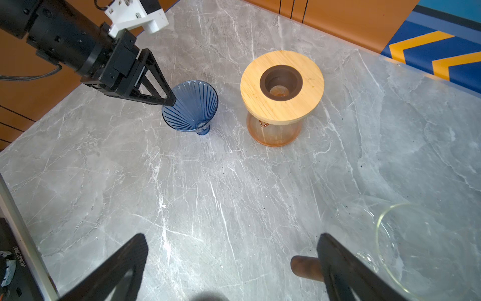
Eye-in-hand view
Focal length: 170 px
**Question:** are the fingers sitting to the right of the wooden-topped stand at (x=283, y=79)?
**Answer:** No

**Question:** Are my jaws positioned on the left of the brown handle at (x=304, y=266)?
**Answer:** Yes

**Question:** Down or up in the picture: which way must the brown handle at (x=304, y=266) go to end up at the wooden-topped stand at (x=283, y=79)?
**Answer:** up

